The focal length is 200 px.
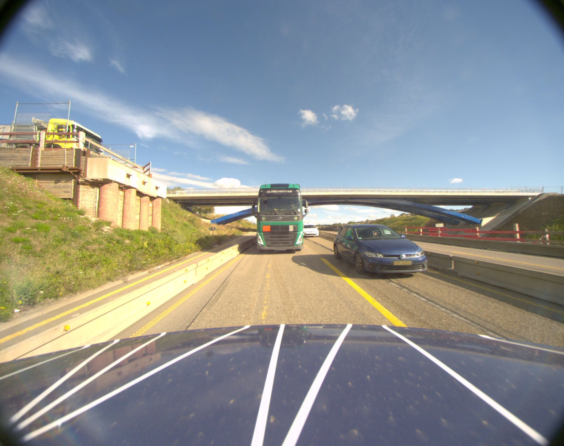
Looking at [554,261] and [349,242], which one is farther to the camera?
[554,261]

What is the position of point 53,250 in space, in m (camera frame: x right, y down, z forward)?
(-8.97, 1.00, 7.73)

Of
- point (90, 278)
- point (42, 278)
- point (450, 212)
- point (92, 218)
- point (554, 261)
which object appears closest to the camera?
point (42, 278)

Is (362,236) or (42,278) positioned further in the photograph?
(362,236)

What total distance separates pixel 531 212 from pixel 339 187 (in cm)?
3615

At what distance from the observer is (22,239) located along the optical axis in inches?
293

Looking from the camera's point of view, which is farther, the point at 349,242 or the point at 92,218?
the point at 92,218

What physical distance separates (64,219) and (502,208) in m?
69.3

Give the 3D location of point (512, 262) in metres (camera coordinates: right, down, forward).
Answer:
(9.09, 1.45, 7.83)

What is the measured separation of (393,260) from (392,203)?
43246 millimetres

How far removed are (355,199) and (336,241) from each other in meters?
37.2

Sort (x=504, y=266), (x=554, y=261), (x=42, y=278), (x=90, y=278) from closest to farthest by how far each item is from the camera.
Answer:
(x=42, y=278) < (x=90, y=278) < (x=504, y=266) < (x=554, y=261)

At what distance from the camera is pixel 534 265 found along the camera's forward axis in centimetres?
708

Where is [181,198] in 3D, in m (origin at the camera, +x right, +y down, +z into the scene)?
(-20.64, -5.47, 40.17)

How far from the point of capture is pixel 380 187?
40301mm

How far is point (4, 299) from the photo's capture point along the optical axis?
11.5 ft

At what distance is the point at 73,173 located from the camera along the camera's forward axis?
11324 millimetres

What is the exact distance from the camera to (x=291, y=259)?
9344mm

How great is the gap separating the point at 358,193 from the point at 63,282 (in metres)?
41.3

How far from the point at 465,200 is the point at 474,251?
4347cm

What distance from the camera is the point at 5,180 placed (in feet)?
32.9

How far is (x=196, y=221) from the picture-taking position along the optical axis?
2649 cm

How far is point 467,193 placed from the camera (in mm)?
40625
